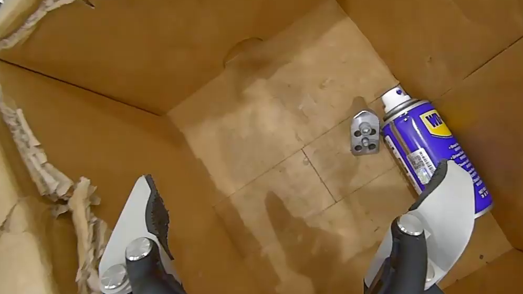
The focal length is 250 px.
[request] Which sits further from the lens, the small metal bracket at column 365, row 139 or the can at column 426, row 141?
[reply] small metal bracket
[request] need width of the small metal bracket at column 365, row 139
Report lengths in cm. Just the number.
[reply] 2.5
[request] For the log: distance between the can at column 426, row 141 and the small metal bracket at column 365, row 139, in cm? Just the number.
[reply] 5.0
